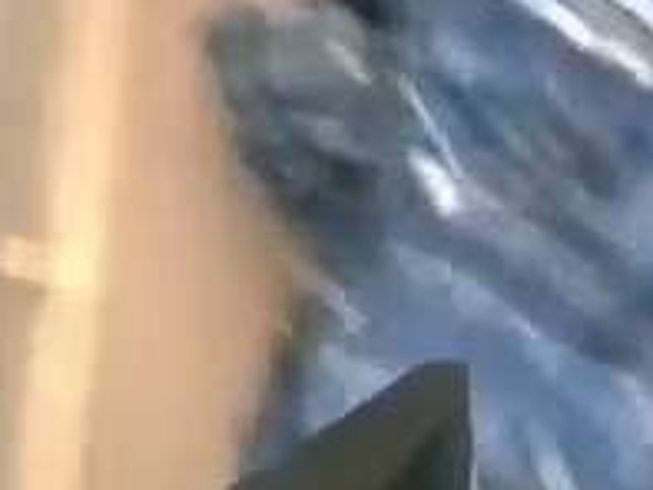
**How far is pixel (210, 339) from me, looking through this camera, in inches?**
Approximately 14.1 in.

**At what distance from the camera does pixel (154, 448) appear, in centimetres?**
It's roughly 35.4 cm from the lens.

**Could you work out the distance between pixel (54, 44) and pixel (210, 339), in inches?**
Roughly 4.1 in in a straight line.

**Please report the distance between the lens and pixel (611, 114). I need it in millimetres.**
Close to 234 mm.

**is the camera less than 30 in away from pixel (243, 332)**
Yes

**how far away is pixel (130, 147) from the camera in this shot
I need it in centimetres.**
Looks like 37.4 cm.

